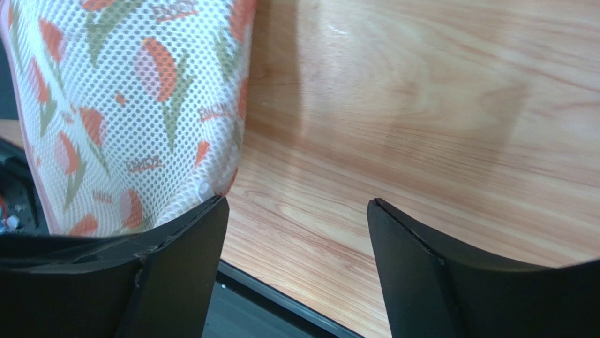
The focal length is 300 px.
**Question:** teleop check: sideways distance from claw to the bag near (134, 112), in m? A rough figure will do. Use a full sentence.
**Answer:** The sideways correction needed to align the end effector with the bag near (134, 112) is 0.08 m left.

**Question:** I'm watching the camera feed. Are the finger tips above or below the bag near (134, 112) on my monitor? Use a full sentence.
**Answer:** The finger tips appear below the bag near (134, 112) in the camera image.

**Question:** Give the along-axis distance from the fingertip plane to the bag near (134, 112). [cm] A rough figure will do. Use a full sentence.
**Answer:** Depth-wise, along the approach, the bag near (134, 112) lies in front of the fingers by 4 cm.

